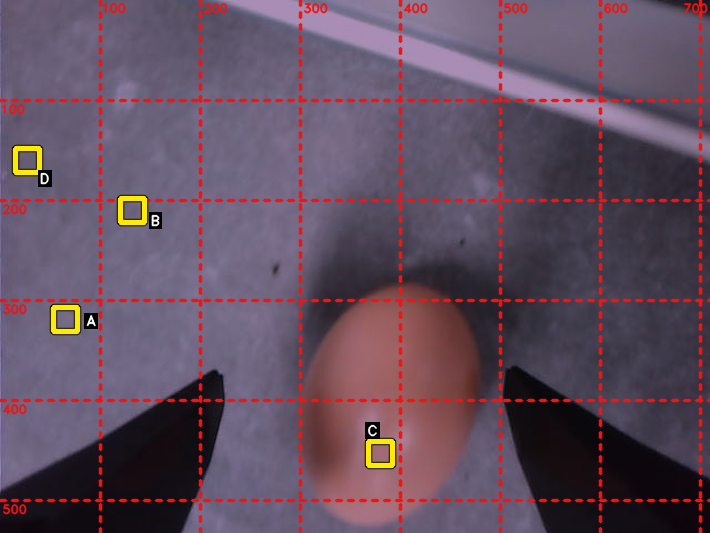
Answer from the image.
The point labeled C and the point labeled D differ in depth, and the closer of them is the point labeled C.
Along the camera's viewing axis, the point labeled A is 17 cm out.
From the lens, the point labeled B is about 16 cm away.
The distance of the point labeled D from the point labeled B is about 4 cm.
